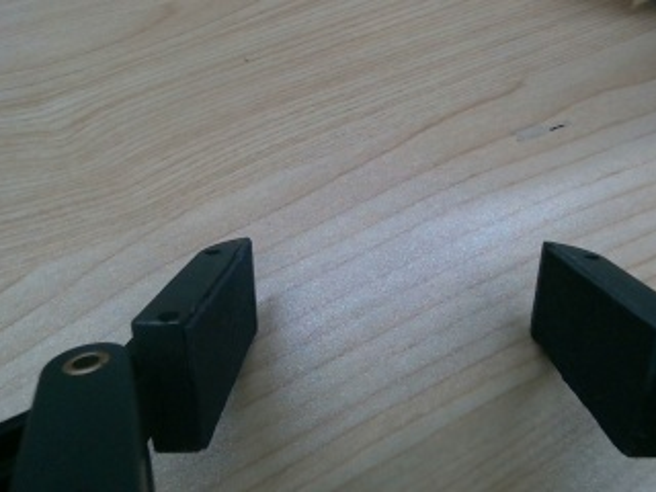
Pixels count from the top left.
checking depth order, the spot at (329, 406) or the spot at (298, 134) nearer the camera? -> spot at (329, 406)
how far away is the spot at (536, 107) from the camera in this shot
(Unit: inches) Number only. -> 5.5
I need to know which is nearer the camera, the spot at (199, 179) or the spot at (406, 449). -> spot at (406, 449)
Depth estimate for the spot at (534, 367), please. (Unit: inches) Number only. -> 3.9
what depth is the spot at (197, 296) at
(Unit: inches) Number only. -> 2.8
